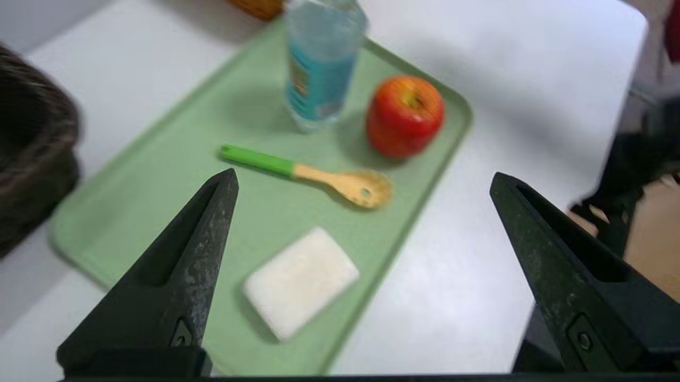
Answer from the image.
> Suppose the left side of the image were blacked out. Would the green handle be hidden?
yes
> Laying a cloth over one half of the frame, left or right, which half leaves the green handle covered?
left
